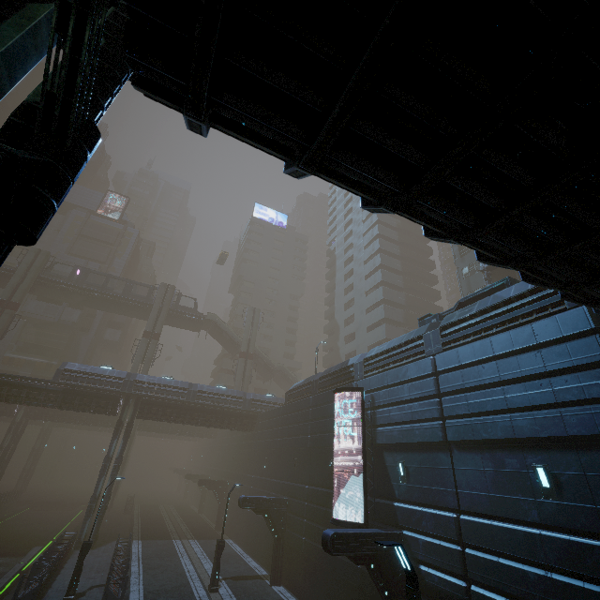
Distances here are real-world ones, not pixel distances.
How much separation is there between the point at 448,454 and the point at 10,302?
4853 cm

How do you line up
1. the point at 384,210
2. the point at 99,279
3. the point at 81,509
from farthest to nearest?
the point at 99,279
the point at 81,509
the point at 384,210

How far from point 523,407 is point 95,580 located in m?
25.8

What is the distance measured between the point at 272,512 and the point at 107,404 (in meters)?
18.3

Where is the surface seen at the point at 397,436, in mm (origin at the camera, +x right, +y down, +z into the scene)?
(4687, 6525, 14352)

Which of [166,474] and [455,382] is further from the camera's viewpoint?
[166,474]

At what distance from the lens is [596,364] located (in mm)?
8516

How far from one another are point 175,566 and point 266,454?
1023 centimetres

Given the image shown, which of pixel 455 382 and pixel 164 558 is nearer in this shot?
pixel 455 382

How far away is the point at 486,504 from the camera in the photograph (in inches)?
404

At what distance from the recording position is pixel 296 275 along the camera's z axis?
254 ft

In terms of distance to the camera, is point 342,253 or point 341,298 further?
point 342,253

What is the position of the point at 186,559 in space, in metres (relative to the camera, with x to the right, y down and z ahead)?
(-9.06, 20.62, 23.86)

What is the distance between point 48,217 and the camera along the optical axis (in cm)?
242

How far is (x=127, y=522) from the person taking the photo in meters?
34.8

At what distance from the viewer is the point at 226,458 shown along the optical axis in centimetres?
4138

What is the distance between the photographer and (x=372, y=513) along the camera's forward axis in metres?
14.5

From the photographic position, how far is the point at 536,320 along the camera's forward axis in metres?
10.7

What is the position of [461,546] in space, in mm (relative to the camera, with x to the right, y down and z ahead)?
(5723, 8709, 10617)

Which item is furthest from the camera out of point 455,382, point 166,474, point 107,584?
point 166,474

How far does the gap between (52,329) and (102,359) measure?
1572 centimetres

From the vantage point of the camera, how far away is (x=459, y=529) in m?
10.8

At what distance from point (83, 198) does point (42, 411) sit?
43.9 m
